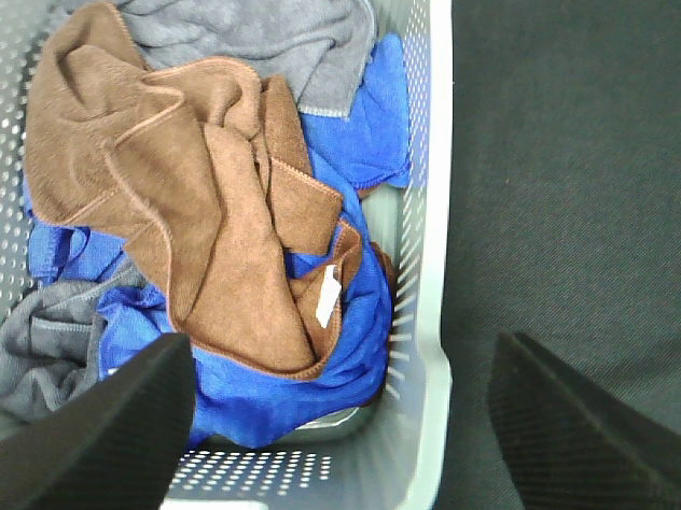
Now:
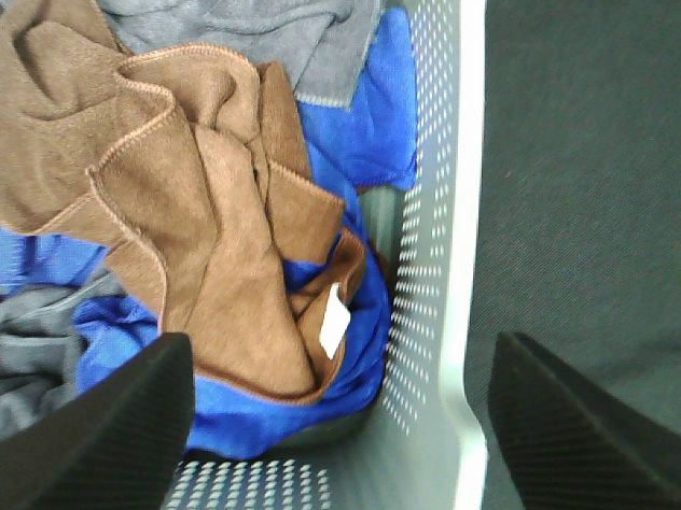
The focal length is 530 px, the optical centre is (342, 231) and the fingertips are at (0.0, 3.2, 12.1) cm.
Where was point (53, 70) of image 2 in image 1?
[88, 83]
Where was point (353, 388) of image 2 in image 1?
[358, 377]
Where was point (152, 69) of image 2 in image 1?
[171, 83]
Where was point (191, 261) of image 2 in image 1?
[195, 236]
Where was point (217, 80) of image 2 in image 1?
[225, 87]
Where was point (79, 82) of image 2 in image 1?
[109, 93]
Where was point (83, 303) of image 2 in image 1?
[107, 292]
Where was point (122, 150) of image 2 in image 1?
[136, 135]
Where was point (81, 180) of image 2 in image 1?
[107, 178]
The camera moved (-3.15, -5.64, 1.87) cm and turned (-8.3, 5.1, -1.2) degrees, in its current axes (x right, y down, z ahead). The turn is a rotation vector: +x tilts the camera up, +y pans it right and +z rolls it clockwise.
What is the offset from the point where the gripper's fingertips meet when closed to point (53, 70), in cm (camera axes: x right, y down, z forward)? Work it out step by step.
In image 1: (88, 83)
Lens distortion: small
Without the rotation = (88, 83) rotated by (8.3, -5.1, 1.2) degrees = (15, -21)
Disparity in y = -21 - 70 = -91 px
Pixels from centre = -21 - 231 = -252 px
Depth = (focal length * move down - pixels from centre * move ahead) / disparity = (530 * (-5.64) - (-252) * 1.87) / (-91) = (-2989.2 - (-471.24)) / (-91) = -2517.96 / (-91) = 27.7 cm
Right of the camera ~ -14.9 cm
Down from the camera ~ -8.3 cm
From the fingertips = (right, down, depth) - fingertips = (-14.9, -8.3, 27.7) - (0.0, 3.2, 12.1) = (-14.9, -11.5, 15.6) cm
Between the fingers? no
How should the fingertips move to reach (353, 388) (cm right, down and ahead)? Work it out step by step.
In image 1: (358, 377)
Lens distortion: small
Without the rotation = (358, 377) rotated by (8.3, -5.1, 1.2) degrees = (309, 297)
Disparity in y = 297 - 388 = -91 px
Pixels from centre = 297 - 231 = 66 px
Depth = (focal length * move down - pixels from centre * move ahead) / disparity = (530 * (-5.64) - 66 * 1.87) / (-91) = (-2989.2 - 123.42) / (-91) = -3112.62 / (-91) = 34.2 cm
Right of the camera = (x - centre x) * depth / focal length = (353 - 342) * 34.2 / 530 = 0.7 cm
Down from the camera = (y - centre y) * depth / focal length = (388 - 231) * 34.2 / 530 = 10.1 cm
From the fingertips = (right, down, depth) - fingertips = (0.7, 10.1, 34.2) - (0.0, 3.2, 12.1) = (0.7, 6.9, 22.1) cm
Between the fingers? no
